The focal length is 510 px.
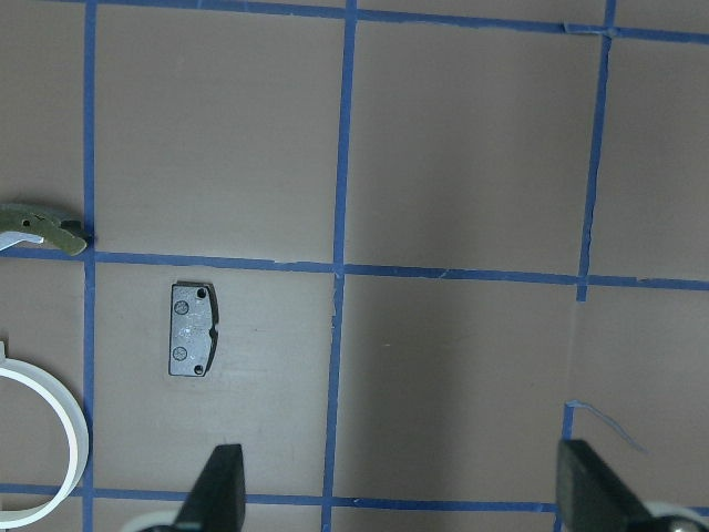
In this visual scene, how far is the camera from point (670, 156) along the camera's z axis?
49.9cm

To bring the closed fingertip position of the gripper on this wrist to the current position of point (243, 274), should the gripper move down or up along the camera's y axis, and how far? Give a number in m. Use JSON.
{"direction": "up", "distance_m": 0.050}

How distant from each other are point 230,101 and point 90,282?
0.723 feet

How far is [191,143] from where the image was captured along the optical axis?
48.5 centimetres

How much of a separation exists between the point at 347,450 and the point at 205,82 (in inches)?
15.11

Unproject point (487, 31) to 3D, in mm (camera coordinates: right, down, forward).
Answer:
(121, -220, 483)

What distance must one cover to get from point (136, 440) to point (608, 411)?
1.567 ft

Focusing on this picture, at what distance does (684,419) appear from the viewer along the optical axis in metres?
0.53

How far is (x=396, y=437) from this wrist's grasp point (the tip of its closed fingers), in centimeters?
37.7

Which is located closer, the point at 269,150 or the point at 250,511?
the point at 269,150

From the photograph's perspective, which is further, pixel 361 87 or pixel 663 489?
pixel 663 489

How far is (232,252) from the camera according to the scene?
0.50m

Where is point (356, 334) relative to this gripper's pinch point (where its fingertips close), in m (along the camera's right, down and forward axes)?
(-0.015, 0.010, 0.347)

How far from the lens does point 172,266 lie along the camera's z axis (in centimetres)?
49.6

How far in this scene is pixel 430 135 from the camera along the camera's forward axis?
49.1cm

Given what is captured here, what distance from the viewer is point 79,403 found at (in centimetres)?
50.5

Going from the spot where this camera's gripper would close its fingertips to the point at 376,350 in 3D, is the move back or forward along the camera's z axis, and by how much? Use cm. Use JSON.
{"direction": "forward", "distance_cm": 34.9}

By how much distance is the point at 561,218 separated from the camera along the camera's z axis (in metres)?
0.50

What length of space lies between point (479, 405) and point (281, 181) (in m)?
0.30

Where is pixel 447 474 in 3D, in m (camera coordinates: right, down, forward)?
(0.090, 0.215, 0.524)

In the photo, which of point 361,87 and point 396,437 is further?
point 396,437

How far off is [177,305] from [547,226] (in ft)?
1.20

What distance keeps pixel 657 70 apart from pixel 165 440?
0.60m

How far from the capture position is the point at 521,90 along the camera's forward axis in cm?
48.9

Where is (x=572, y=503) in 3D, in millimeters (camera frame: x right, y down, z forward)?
(56, 63, 135)
